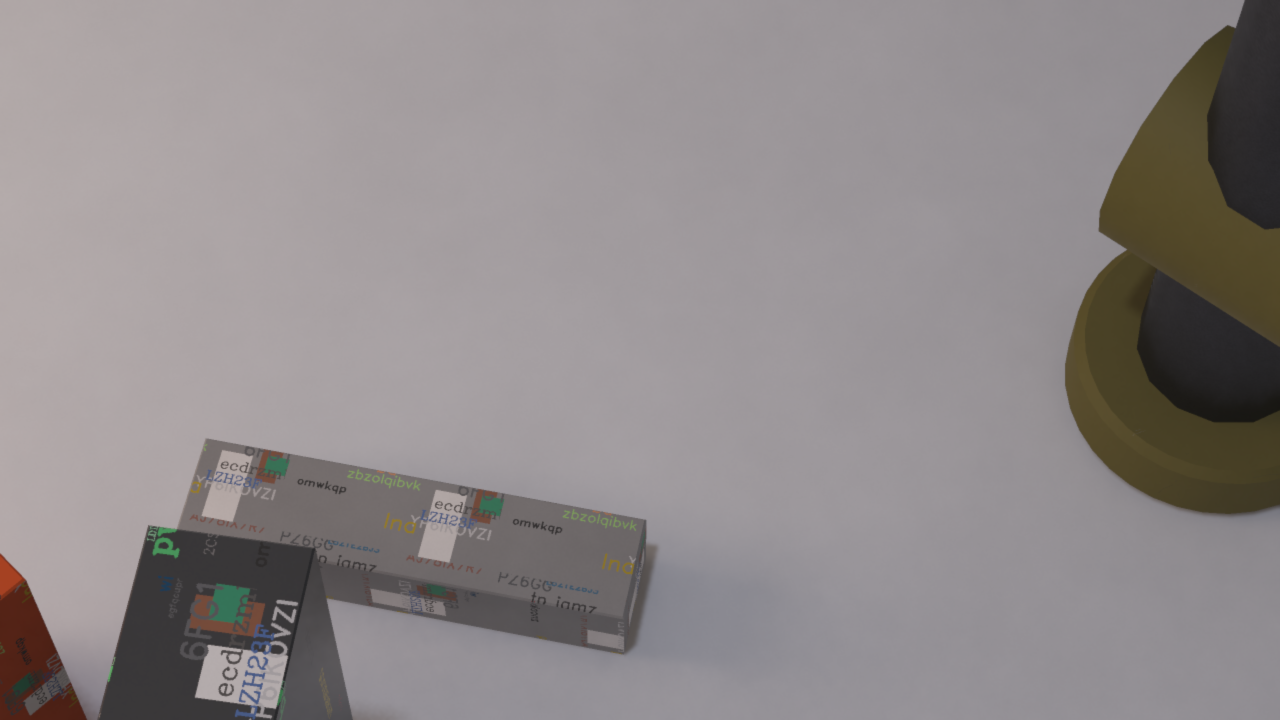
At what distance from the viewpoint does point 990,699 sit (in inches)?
43.36

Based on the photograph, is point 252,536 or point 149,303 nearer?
point 252,536

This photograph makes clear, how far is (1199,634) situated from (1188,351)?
0.118m

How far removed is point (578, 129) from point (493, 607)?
0.250 meters

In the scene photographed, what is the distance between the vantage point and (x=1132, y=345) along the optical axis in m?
1.143

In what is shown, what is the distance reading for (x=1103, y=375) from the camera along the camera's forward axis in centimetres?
113.6

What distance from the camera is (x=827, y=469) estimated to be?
1.153 metres

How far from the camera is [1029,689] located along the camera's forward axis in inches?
43.45

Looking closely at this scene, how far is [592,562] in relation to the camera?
1091 mm

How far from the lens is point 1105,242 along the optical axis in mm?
1210

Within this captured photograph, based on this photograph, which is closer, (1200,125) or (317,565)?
(317,565)

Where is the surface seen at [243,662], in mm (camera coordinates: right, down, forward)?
(-128, 98, 887)

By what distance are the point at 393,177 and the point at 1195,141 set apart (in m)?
0.380

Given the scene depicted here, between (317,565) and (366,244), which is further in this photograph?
(366,244)

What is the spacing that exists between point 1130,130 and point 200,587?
0.531m

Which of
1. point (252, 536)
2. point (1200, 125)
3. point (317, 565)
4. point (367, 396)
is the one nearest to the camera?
point (317, 565)

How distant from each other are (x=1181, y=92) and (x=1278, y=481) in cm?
19.1

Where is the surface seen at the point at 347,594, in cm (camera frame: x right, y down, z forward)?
(-11.9, 9.5, 111.3)

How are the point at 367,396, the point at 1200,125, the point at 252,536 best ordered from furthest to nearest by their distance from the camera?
the point at 367,396, the point at 252,536, the point at 1200,125

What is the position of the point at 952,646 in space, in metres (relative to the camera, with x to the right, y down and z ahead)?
(0.127, 0.116, 1.113)

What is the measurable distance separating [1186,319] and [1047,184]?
0.526 ft

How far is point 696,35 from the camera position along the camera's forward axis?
1.265 m

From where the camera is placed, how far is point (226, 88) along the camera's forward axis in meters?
1.248
